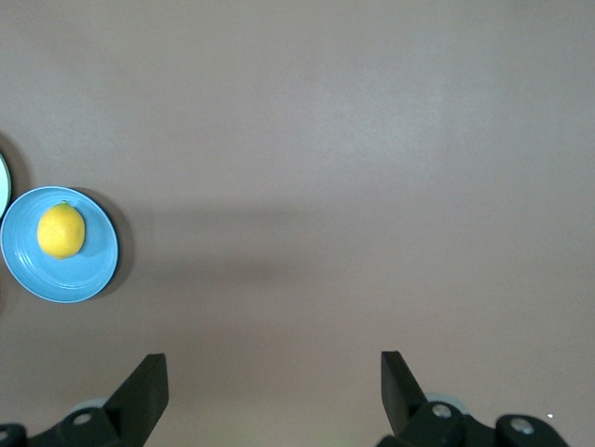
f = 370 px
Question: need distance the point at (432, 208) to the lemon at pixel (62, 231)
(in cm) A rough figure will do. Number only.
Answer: 59

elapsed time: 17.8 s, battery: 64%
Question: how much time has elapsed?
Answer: 17.8 seconds have elapsed.

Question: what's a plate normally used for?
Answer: serving or holding food

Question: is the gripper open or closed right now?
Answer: it's open, with a wide gap between the fingers.

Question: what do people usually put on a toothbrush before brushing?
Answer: toothpaste

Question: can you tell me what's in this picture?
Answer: a yellow lemon sits on a blue plate at the left of a plain greyish surface, with part of another pale plate at the edge and two dark gripper fingers at the bottom.

